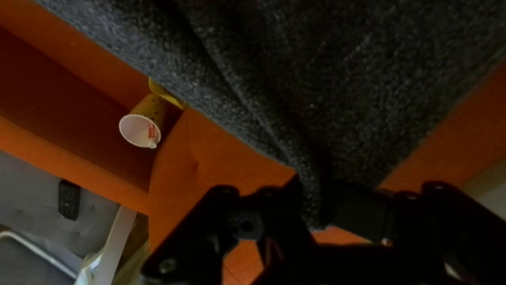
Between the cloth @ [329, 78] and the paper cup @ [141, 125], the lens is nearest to the cloth.
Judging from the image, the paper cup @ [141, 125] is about 11.9 centimeters long.
